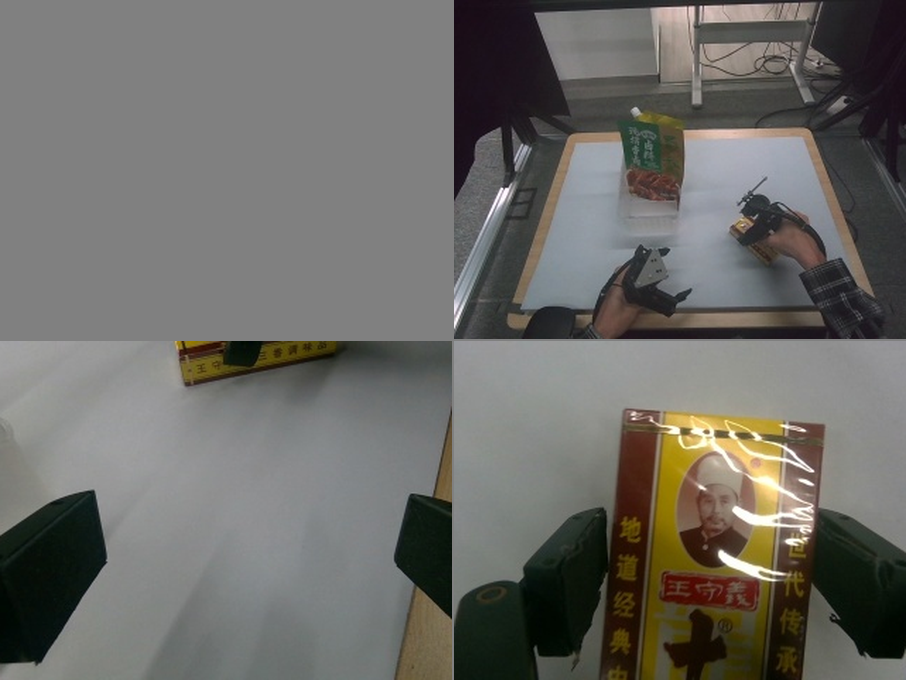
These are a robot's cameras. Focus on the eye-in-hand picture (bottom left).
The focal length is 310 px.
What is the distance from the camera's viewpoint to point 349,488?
168 millimetres

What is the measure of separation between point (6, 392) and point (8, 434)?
6.5 cm

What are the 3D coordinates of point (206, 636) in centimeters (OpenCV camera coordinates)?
(-0.8, 5.3, 12.8)

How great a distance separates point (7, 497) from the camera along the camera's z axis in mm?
186

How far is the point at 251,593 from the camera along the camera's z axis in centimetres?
13.8

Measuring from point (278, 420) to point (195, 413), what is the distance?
0.06 meters

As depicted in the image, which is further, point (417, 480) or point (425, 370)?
point (425, 370)

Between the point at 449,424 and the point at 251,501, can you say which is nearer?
the point at 251,501

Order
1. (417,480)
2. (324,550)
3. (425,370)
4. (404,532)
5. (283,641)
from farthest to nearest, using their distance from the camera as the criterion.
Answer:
(425,370) > (417,480) > (324,550) > (283,641) > (404,532)

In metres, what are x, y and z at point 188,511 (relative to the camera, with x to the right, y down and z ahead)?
(-0.020, 0.000, 0.169)

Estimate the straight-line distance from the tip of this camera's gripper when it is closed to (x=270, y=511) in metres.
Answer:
0.05

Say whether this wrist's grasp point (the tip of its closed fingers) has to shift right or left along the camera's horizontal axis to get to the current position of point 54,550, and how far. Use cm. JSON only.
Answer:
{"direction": "left", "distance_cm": 5.0}

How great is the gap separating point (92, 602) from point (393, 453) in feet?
0.60

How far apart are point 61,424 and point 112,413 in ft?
0.12

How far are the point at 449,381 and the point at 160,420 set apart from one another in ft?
0.68

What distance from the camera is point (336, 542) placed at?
14.9 cm

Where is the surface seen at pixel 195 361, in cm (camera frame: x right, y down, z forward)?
(-2.3, -11.1, 22.8)

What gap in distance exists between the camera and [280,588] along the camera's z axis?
138 mm

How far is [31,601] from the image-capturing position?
2.44 inches

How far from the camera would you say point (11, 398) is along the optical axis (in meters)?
0.25

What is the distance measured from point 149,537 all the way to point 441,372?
238 millimetres

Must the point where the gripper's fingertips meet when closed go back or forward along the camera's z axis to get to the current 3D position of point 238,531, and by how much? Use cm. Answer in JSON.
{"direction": "forward", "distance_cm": 4.7}

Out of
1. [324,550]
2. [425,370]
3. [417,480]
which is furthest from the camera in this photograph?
[425,370]

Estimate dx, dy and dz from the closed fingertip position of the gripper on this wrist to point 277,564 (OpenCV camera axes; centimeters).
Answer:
(1.3, 2.4, 3.3)

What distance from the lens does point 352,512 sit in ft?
0.52

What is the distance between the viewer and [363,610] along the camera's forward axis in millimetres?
129

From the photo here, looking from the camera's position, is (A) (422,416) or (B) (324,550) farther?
(A) (422,416)
